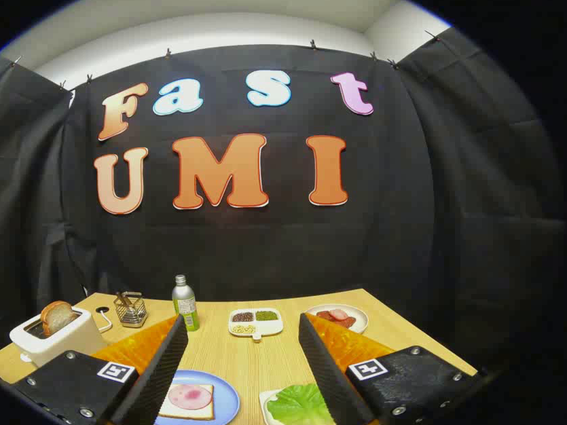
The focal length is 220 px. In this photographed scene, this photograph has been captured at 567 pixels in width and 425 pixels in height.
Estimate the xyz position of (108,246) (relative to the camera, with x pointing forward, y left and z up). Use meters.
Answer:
(0.756, 0.766, -0.162)

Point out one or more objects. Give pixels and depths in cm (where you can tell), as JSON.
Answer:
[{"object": "wooden worktop", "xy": [248, 364], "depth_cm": 38.0}, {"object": "green bottle", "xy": [185, 304], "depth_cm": 48.5}, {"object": "blue plate", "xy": [223, 414]}, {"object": "wire basket", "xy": [130, 309]}, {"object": "leafy greens", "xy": [299, 408]}, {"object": "small white tray", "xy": [269, 411]}]

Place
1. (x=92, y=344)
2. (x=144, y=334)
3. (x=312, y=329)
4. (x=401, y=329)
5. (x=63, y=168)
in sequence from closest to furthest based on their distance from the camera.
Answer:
(x=144, y=334)
(x=312, y=329)
(x=92, y=344)
(x=401, y=329)
(x=63, y=168)

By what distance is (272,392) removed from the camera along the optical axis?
11.39 inches

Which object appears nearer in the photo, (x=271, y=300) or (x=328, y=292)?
(x=271, y=300)

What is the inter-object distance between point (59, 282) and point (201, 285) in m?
0.729

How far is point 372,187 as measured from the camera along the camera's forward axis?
2.795 ft

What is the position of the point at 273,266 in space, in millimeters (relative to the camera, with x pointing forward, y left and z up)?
(815, 34, -232)

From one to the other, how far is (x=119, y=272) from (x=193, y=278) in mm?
380

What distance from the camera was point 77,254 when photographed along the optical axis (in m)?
0.692

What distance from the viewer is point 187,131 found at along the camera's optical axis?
0.774 meters

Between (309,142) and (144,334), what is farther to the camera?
(309,142)

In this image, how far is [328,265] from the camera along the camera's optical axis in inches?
33.04

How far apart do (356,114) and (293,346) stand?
0.992 metres

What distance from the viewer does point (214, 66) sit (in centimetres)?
78.1

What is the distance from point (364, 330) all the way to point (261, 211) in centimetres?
57.4

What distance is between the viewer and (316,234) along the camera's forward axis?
0.831 metres

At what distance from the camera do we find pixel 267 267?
813 mm
